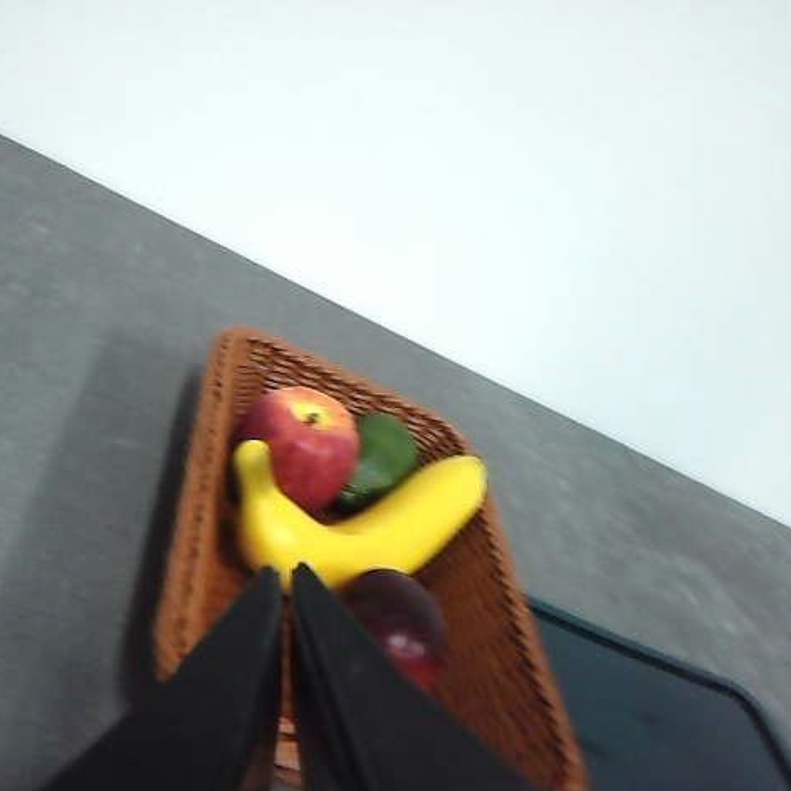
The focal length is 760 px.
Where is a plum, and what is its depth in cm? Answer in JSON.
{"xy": [400, 623], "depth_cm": 33.3}
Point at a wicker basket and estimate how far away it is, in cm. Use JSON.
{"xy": [192, 555], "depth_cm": 30.9}
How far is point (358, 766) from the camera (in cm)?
7.1
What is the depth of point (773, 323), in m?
0.814
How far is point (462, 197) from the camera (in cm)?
73.5
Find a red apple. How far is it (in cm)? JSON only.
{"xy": [303, 442], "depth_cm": 39.8}
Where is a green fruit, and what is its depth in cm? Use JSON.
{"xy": [383, 457], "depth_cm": 46.0}
